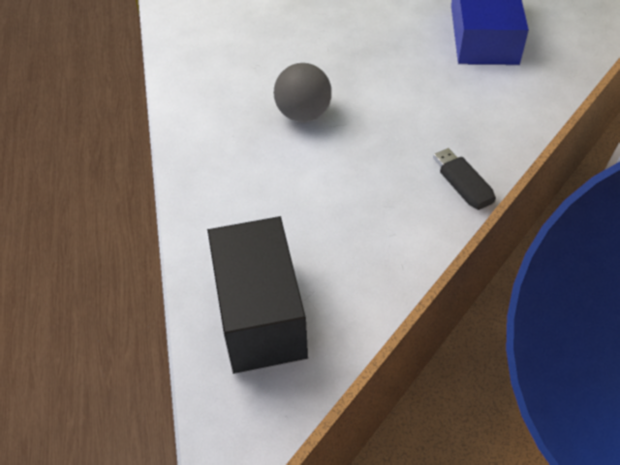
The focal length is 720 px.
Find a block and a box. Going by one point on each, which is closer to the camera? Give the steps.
Block: at (489, 31), depth ≈ 50.9 cm
Box: at (258, 294), depth ≈ 35.9 cm
Depths: 35.9 < 50.9
Closer to the camera: box
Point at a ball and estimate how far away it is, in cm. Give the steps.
Position in the image: (302, 92)
Edge pixels: (273, 92), (331, 92)
Size in pixels = 331 - 273 = 58 px
True size ≈ 3.9 cm
Distance = focal length · true size / size in pixels = 720 · 3.9 / 58 = 48.4 cm
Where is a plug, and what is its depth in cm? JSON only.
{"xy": [465, 179], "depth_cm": 44.8}
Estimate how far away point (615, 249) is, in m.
0.322
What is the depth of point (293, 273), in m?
0.366
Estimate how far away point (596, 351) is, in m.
0.327
